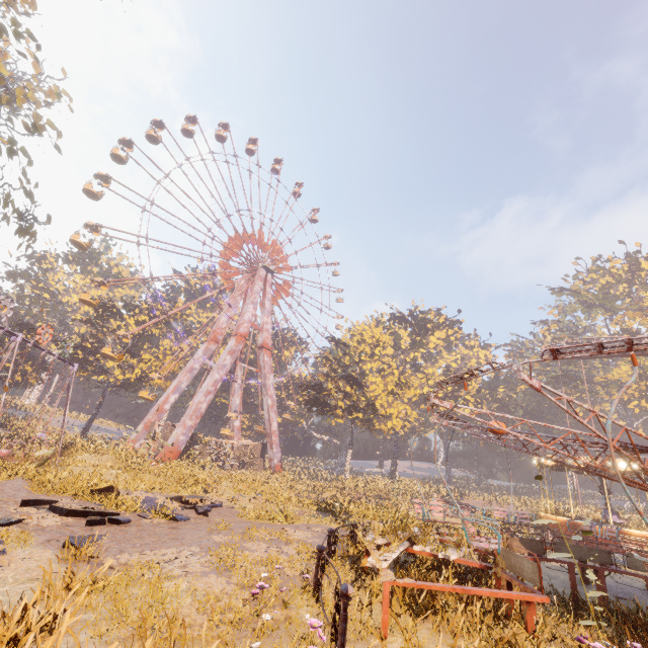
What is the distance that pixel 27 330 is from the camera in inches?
1553

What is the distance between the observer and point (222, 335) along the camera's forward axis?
44656mm

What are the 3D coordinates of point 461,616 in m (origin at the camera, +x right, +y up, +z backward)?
(2.07, -4.40, -4.88)

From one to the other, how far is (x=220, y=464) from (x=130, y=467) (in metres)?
15.1

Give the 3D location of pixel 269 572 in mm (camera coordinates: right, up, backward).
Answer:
(-1049, -4816, -6277)

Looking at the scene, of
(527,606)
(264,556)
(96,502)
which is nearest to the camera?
(527,606)

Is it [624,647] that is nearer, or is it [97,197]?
[624,647]

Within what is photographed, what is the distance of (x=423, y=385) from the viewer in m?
51.5

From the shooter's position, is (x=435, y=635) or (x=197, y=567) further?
(x=197, y=567)

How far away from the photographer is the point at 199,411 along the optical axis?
109 ft

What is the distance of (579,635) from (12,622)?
8.00 meters

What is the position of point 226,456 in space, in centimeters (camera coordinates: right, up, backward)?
(-1089, -1473, -3612)

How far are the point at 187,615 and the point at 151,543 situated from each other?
5098 mm

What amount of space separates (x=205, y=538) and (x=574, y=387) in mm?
62315

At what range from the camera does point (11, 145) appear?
1798cm

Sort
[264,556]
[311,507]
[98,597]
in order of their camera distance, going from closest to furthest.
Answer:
[98,597] < [264,556] < [311,507]

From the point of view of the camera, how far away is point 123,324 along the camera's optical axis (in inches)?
1650

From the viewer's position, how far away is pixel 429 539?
797 centimetres

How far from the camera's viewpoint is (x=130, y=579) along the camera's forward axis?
218 inches

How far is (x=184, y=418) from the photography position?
32531 mm

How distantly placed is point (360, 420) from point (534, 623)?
37.8 m

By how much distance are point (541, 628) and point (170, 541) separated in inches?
323

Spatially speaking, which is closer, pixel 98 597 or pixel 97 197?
pixel 98 597
